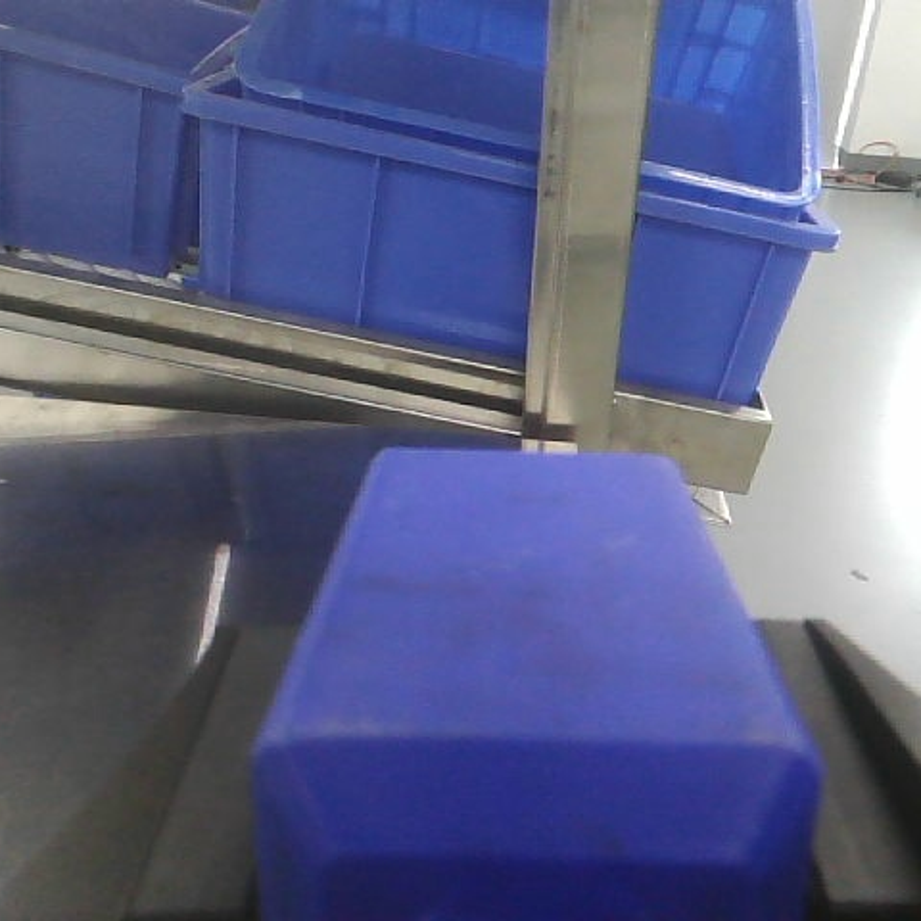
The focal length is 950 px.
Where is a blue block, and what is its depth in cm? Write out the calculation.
Position in the image: (532, 720)
Endpoints: (281, 685), (779, 685)
Span in pixels = 779 − 281 = 498 px
Physical span ≈ 4.0 cm
Distance = focal length × physical span ÷ span in pixels = 950 × 4.0 ÷ 498 = 7.6 cm
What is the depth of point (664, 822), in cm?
7.0
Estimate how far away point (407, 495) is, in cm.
10.7
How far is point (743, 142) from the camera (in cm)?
90.1
